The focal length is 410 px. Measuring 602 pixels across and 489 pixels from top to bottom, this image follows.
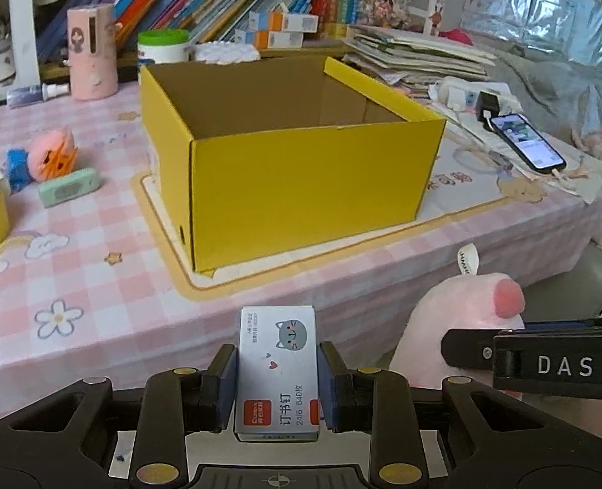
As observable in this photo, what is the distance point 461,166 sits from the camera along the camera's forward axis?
0.586 metres

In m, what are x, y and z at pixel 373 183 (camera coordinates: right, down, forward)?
(0.066, -0.056, 0.372)

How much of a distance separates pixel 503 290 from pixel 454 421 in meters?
0.137

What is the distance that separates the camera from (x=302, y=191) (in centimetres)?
33.7

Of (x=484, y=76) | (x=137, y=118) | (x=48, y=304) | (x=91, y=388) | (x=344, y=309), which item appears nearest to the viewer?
(x=91, y=388)

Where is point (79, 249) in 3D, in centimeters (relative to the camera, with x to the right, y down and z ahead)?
(-20.1, 0.4, 33.9)

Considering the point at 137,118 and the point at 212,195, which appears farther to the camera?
the point at 137,118

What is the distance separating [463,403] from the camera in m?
0.082

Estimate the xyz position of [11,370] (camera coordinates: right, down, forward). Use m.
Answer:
(-0.211, 0.092, 0.239)

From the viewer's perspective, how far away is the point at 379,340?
0.465 m

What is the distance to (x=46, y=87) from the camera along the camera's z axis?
0.603m

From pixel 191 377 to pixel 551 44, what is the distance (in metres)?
2.400

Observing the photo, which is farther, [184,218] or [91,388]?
[184,218]

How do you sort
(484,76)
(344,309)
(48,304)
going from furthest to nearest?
(484,76) > (344,309) > (48,304)

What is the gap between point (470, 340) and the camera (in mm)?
180

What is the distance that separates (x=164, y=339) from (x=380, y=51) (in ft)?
2.435

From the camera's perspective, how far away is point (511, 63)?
4.283ft

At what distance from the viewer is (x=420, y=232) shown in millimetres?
432

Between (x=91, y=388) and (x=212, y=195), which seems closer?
(x=91, y=388)

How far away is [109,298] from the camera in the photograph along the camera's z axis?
0.302 metres

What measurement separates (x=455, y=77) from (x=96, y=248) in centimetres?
81.0

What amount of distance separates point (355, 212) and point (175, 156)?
17.2cm

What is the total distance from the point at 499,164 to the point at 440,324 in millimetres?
508
